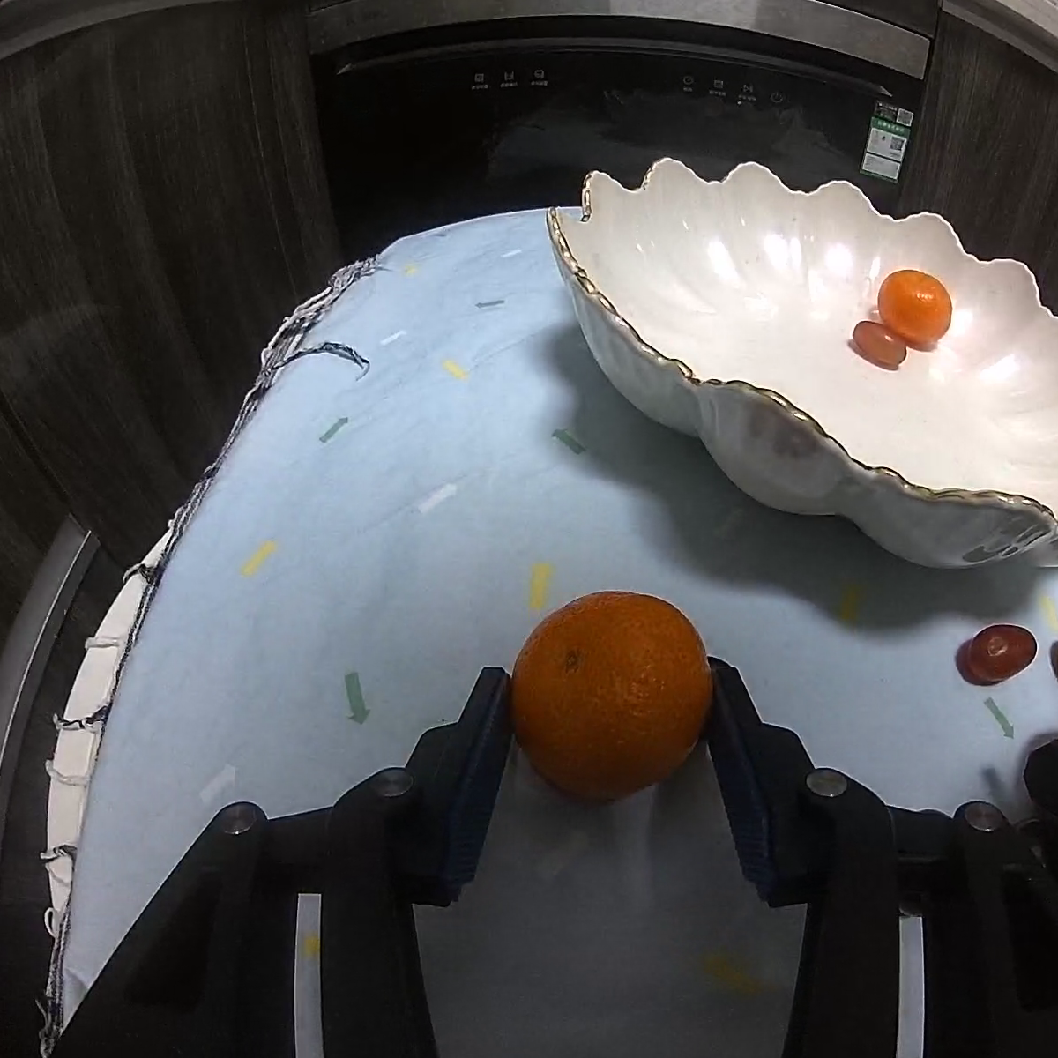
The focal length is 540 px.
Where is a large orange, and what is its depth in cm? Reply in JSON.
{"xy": [613, 694], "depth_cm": 10.0}
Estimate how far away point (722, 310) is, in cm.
25.2
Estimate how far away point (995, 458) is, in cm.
19.7
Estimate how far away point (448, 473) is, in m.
0.181
